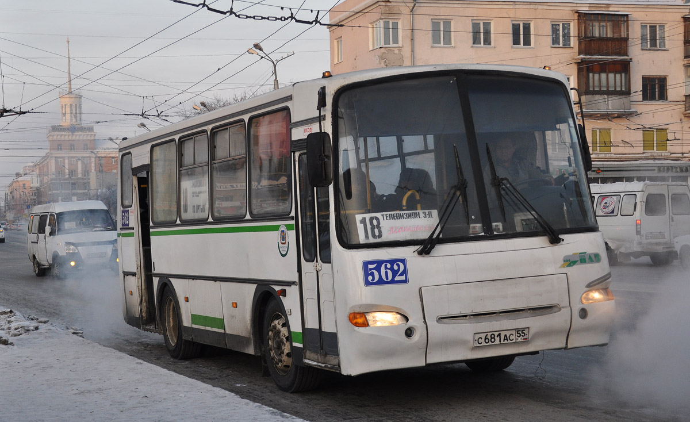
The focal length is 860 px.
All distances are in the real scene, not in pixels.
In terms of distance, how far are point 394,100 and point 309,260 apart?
154cm

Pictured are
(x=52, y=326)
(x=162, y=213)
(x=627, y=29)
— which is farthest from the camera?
(x=627, y=29)

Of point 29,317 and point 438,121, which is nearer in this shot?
point 438,121

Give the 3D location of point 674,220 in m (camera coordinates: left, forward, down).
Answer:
(-9.64, 25.27, 0.28)

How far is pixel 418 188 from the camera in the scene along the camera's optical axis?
6.88 m

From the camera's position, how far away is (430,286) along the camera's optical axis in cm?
667

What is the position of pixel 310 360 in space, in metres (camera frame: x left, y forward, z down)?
(0.30, 7.42, 1.28)

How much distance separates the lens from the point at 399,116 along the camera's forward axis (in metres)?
7.00

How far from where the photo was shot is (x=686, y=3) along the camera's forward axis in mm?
55594

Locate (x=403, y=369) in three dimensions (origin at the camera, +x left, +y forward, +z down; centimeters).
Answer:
(-62, 923, 170)

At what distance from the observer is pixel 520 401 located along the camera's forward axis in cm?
720

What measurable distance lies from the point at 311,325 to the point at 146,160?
5.27m

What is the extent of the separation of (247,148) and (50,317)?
913 centimetres

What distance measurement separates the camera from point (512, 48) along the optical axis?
51.9m

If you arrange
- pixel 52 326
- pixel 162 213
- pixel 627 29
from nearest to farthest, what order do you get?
1. pixel 162 213
2. pixel 52 326
3. pixel 627 29

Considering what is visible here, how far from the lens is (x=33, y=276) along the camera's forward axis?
2803cm

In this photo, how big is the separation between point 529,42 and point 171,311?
44.9m

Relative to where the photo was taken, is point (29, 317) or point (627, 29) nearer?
point (29, 317)

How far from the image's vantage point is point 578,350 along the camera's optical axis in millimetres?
9898

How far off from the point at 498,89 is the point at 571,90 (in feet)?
3.50

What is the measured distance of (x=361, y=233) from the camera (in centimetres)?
682

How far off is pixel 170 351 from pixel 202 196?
7.84ft

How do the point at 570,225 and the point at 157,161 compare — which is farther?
the point at 157,161
